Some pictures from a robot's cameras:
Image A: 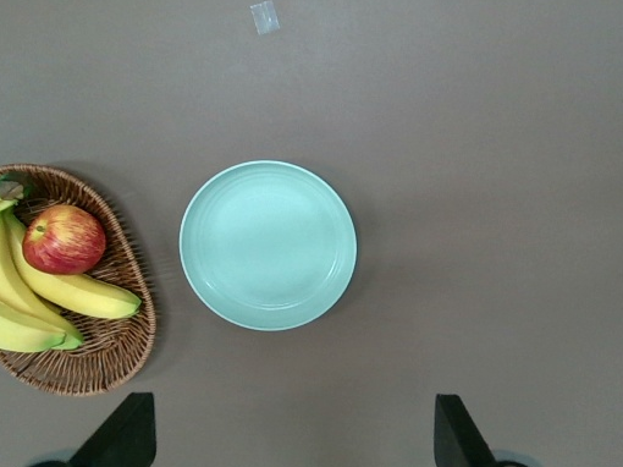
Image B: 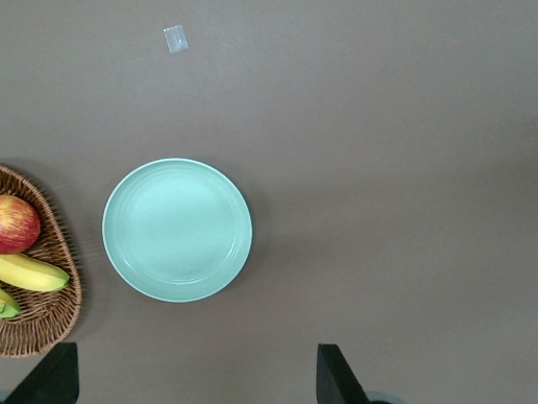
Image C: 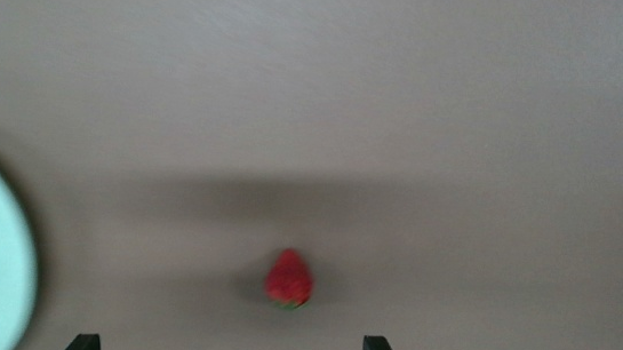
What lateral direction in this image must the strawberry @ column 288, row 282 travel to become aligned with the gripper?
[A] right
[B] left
B
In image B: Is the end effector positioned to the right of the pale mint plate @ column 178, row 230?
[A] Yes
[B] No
A
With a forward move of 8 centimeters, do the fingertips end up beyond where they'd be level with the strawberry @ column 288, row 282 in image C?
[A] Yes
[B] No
B
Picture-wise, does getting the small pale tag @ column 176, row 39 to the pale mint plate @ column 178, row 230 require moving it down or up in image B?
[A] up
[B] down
B
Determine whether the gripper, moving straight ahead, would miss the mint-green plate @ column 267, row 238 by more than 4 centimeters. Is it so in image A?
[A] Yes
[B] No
A
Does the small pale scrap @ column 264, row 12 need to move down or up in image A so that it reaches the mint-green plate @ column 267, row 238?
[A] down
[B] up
A
